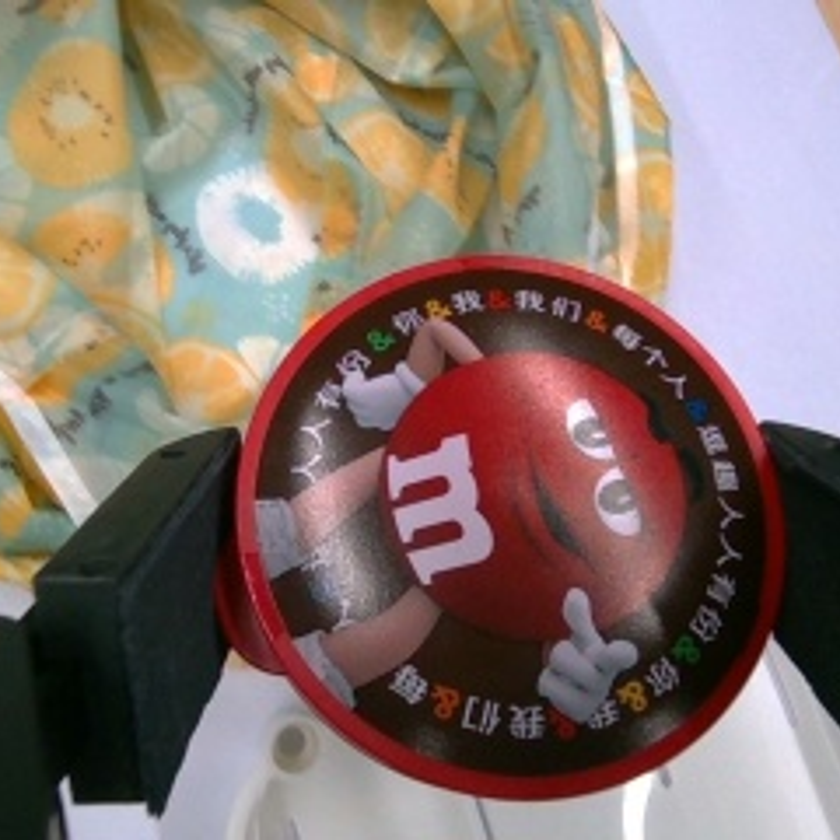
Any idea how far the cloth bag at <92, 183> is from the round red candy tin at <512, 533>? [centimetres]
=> Approximately 21.2 centimetres.
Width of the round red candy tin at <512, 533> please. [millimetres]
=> 64 millimetres, roughly.
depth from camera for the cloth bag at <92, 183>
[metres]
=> Its depth is about 0.241 metres.
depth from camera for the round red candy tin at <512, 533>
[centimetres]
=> Estimated at 8.8 centimetres.
